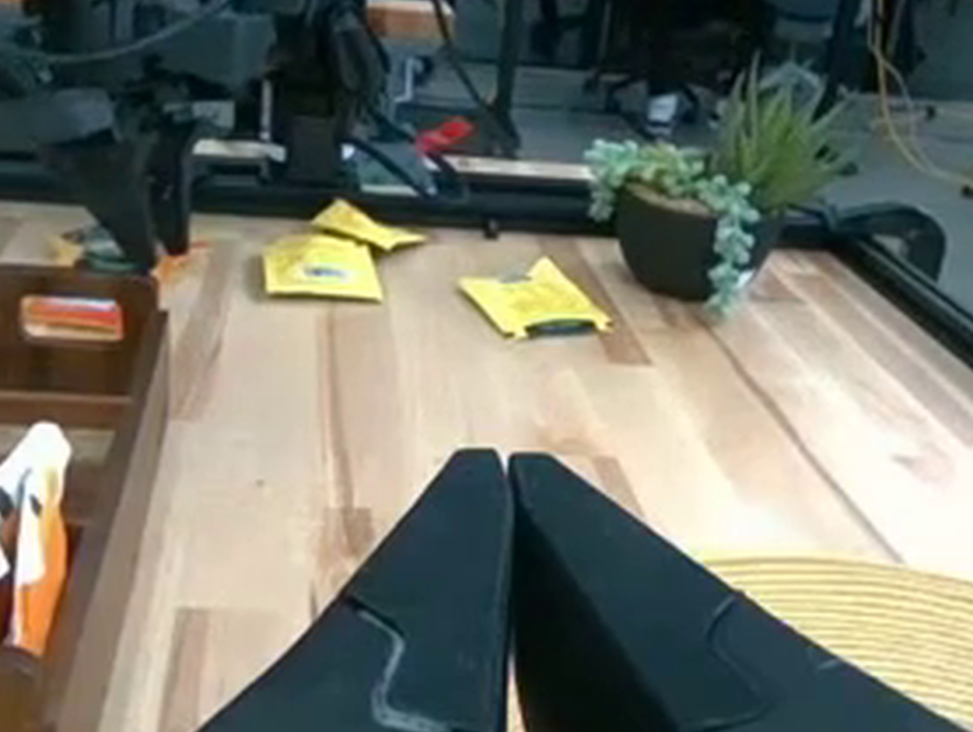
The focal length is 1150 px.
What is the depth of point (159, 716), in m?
0.331
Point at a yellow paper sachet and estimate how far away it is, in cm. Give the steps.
Pixel: (320, 267)
Edge pixels: (263, 264), (372, 269)
Size in the image = √((372 - 263)² + (269 - 264)²) = 109 px
Real size ≈ 6.2 cm
Distance = focal length · real size / size in the image = 1150 · 6.2 / 109 = 65.4 cm
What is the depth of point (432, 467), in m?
0.475
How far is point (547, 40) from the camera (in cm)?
452.2
